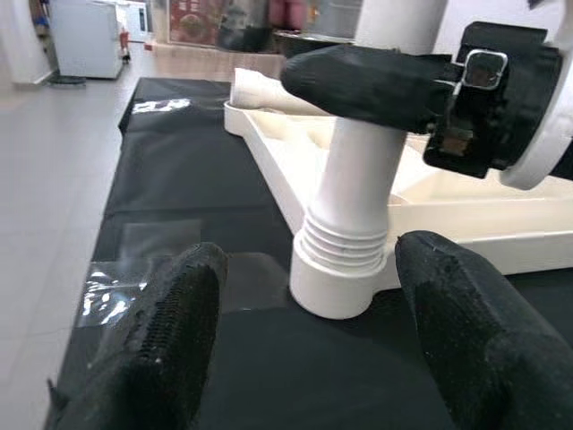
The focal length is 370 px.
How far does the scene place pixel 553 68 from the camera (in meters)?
0.113

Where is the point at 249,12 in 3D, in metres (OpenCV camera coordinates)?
(-0.137, -0.657, 1.186)

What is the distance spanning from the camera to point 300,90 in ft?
0.453

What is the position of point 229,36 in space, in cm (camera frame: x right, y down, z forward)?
(-20.0, -57.9, 118.2)

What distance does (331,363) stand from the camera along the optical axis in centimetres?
18.8

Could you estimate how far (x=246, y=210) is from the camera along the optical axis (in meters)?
0.312

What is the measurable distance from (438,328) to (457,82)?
8.4cm

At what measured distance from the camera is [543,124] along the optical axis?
0.374 feet

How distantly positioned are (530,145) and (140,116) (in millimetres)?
464

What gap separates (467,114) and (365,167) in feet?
0.186

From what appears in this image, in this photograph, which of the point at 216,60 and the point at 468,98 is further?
the point at 216,60

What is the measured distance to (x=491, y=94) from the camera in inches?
4.56

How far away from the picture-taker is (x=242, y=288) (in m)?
0.229

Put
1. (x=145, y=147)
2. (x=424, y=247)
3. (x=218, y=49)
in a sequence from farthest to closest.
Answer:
(x=218, y=49) → (x=145, y=147) → (x=424, y=247)

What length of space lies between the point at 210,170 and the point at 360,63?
0.265 meters

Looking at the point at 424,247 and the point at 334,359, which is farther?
the point at 334,359

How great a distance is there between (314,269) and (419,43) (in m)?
0.119

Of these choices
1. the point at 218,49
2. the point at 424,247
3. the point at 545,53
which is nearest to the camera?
the point at 424,247

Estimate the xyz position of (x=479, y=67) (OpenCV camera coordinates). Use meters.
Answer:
(0.059, -0.046, 0.115)

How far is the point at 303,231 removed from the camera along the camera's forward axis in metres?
0.209

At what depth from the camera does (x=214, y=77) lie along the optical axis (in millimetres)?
1197

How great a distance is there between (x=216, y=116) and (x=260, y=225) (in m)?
0.263

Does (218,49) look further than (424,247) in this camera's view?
Yes
